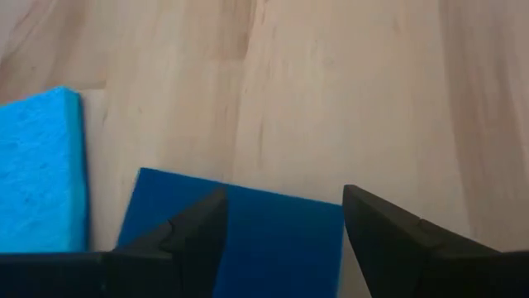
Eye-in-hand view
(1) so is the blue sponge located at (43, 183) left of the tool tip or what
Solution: yes
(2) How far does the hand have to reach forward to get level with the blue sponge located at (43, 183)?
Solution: 0.033 m
